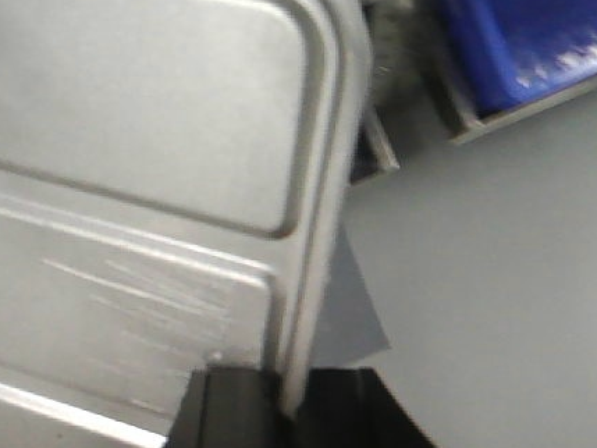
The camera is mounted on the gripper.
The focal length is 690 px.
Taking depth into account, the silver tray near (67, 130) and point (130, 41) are 1.9 cm apart.
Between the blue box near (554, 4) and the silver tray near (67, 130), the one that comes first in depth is the silver tray.
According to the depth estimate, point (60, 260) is 13.0 cm from the camera.
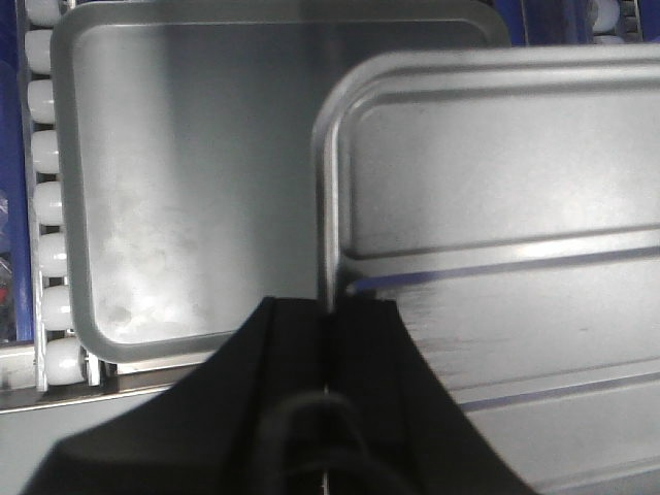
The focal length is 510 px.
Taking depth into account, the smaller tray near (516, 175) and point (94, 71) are 30.6 cm apart.
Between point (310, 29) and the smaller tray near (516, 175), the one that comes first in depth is the smaller tray near (516, 175).
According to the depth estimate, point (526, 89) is 12.8 cm from the camera.
